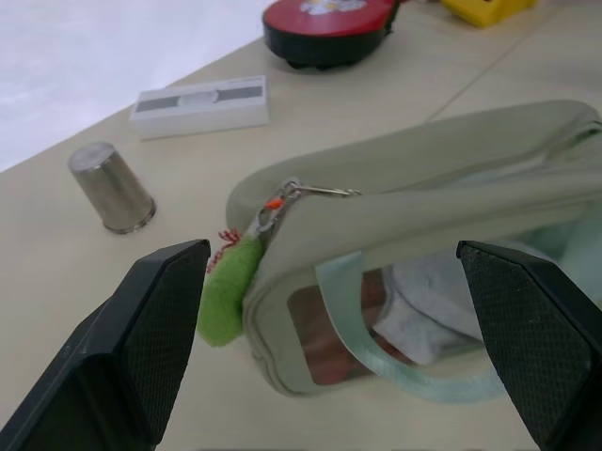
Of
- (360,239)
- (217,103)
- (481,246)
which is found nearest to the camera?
(481,246)

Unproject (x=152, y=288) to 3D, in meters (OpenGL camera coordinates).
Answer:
(-0.028, -0.012, -0.069)

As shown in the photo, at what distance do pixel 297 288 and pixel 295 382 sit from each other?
9.0cm

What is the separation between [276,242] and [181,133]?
0.369 meters

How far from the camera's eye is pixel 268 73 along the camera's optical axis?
578 millimetres

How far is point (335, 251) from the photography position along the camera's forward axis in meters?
0.176

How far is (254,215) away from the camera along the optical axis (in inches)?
8.11

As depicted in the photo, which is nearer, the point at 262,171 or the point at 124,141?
the point at 262,171

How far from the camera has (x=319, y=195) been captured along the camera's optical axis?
19.2cm

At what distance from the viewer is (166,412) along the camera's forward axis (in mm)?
73

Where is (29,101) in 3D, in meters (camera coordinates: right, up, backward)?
(-0.445, 0.206, -0.599)

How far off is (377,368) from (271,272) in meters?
0.089

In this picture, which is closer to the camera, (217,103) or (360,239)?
(360,239)

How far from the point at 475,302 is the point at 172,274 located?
75 millimetres

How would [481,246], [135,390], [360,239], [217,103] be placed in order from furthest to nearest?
[217,103] > [360,239] > [481,246] > [135,390]

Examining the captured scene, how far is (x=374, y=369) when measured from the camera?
8.25 inches

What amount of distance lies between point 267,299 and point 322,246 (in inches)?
1.47

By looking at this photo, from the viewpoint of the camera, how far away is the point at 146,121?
0.476m

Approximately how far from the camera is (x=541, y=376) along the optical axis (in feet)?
0.225

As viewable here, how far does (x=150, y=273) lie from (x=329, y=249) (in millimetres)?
112

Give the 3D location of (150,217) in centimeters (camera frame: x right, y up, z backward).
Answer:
(-16.5, 1.0, -40.4)

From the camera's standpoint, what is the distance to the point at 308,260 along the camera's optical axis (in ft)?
0.573

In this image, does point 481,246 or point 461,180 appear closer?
point 481,246
